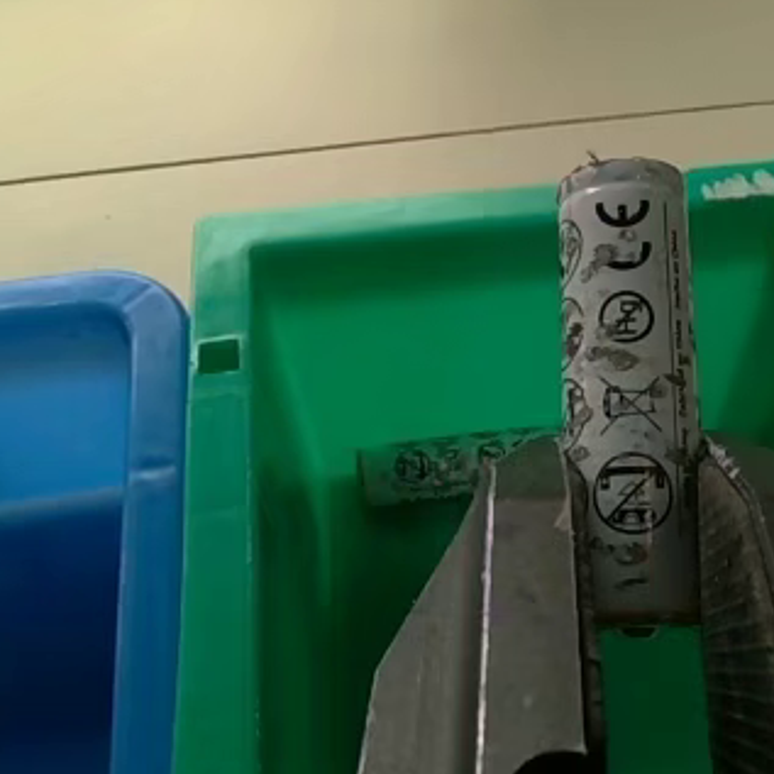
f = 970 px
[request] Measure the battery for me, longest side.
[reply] The longest measurement of the battery is around 2in.
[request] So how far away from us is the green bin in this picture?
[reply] Relative to the camera, the green bin sits at a depth of 5in.
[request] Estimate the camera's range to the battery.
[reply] The distance between the lens and the battery is 4in.
